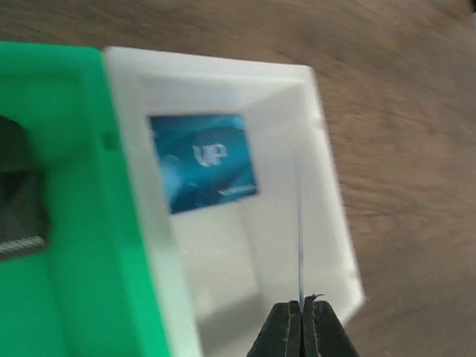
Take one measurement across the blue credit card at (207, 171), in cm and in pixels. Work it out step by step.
Real size ≈ 5.2 cm
Edge pixels: (196, 115), (214, 204)
Size in pixels = √((214 − 196)² + (204 − 115)²) = 91 px
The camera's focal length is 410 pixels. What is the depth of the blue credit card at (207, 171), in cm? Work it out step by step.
Depth = focal length × real size ÷ size in pixels = 410 × 5.2 ÷ 91 = 23.4 cm
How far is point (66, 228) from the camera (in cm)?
17.0
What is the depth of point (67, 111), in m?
0.15
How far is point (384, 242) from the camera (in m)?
0.41
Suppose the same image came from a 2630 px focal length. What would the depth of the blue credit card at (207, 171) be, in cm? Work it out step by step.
Depth = focal length × real size ÷ size in pixels = 2630 × 5.2 ÷ 91 = 150.3 cm
